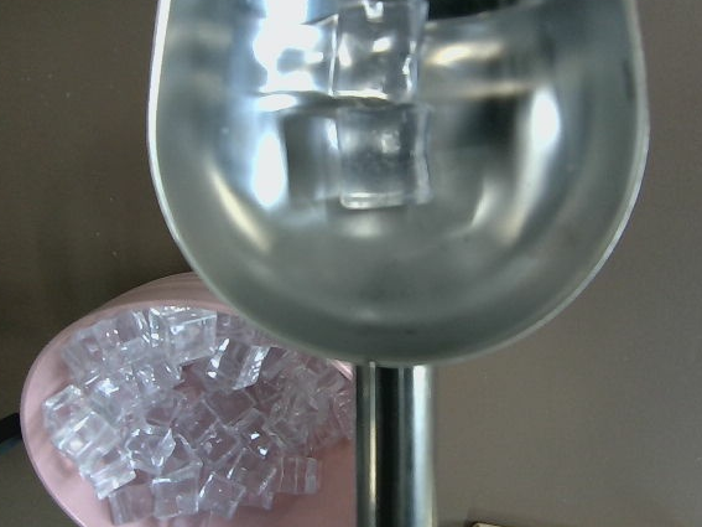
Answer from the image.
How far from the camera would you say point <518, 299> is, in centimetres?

11.9 centimetres.

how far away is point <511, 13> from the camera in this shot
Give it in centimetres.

12.6 centimetres.

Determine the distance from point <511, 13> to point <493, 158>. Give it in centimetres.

3.3 centimetres.

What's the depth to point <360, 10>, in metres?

0.121 metres.

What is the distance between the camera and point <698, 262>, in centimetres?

31.5 centimetres.

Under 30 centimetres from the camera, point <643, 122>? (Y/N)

Y.

